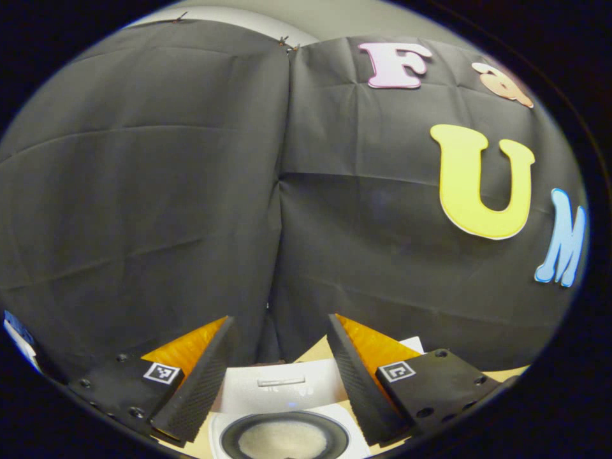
[request] Estimate the distance from the camera to the spot at (x=188, y=289).
[reply] 539 mm
[request] I'd like to know the distance between the spot at (x=188, y=289) and the spot at (x=406, y=113).
[reply] 918 mm
[request] I need the actual distance from the spot at (x=306, y=229) to the spot at (x=137, y=342), not the on-screen one.
[reply] 781 mm
[request] Which one is more distant from the lens: the spot at (x=340, y=217) or the spot at (x=415, y=263)?
[reply] the spot at (x=340, y=217)
[request] Camera-wise, the spot at (x=406, y=113) or the spot at (x=226, y=315), which is closer?
[reply] the spot at (x=406, y=113)
[request] For this image, determine the depth of the spot at (x=306, y=229).
[reply] 723 mm
[request] What depth would a depth sensor at the camera report for the spot at (x=137, y=342)?
[reply] 402 mm
